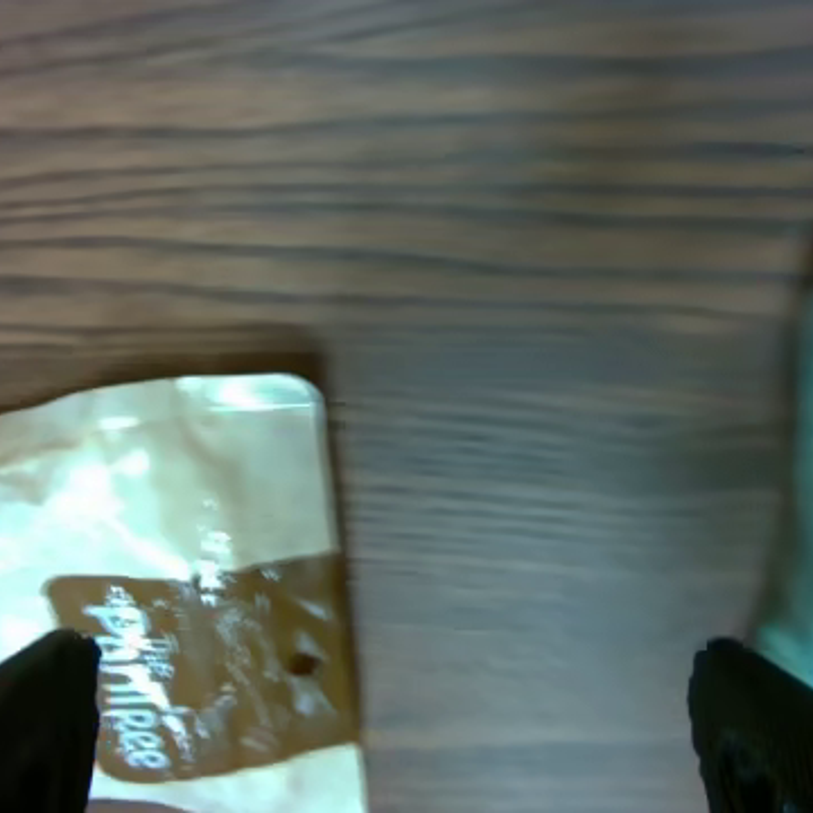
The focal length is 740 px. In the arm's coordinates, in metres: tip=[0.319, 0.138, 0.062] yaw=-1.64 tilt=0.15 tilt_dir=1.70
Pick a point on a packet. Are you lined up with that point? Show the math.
Packet: pixel (114, 511)
Where the gripper would land: (461, 428)
Offset right in the picture: about -0.080 m
Offset up in the picture: about -0.027 m
Picture right, in the arm's axes = (cos(yaw), sin(yaw)) = (cos(-1.64), sin(-1.64)) = (-0.069, -0.998)
Picture up, in the arm's axes = (-sin(yaw), cos(yaw)) = (0.998, -0.069)
Move = offset right * picture right + offset up * picture up = -0.080 * (-0.069, -0.998) + (-0.027) * (0.998, -0.069) = (-0.021, 0.082) m
Goal = tip + move = (0.319, 0.138) + (-0.021, 0.082) = (0.298, 0.220) m
Length of the move = sqrt((-0.021)^2 + 0.082^2) = 0.085 m
Lined up (within 0.02 m)? 0.085 >= 0.02, so no
